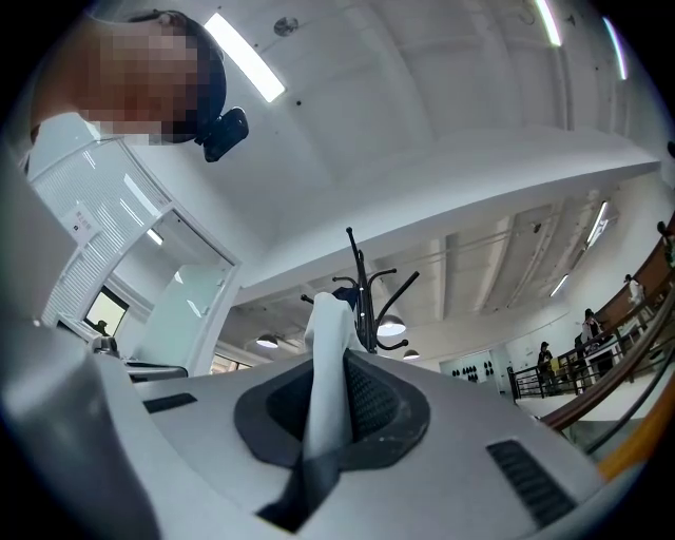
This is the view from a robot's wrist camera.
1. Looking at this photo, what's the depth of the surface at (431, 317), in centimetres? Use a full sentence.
The range from the camera to the surface at (431, 317) is 466.0 centimetres.
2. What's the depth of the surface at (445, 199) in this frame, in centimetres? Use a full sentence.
In camera coordinates, the surface at (445, 199) has a depth of 93.5 centimetres.
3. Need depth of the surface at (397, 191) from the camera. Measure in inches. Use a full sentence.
Looking through the camera, the surface at (397, 191) is about 52.7 inches away.
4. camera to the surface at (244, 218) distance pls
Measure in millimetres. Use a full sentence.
Relative to the camera, the surface at (244, 218) sits at a depth of 1927 millimetres.
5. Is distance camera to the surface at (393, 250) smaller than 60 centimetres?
no
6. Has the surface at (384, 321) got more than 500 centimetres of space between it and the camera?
no
